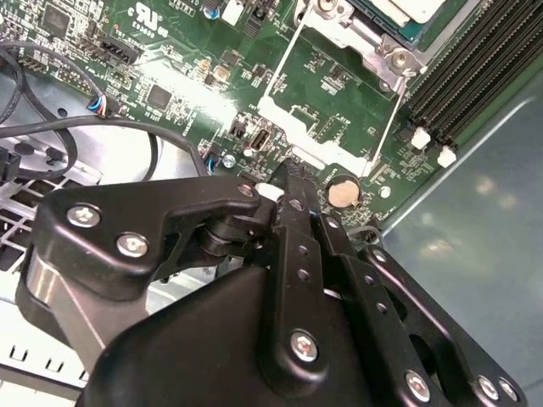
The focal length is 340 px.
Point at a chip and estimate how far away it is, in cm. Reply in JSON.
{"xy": [159, 97], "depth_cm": 18.5}
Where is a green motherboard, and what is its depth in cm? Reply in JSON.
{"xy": [198, 75], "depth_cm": 17.9}
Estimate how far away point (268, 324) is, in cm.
6.6
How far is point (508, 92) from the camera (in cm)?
18.0
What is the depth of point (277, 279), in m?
0.078
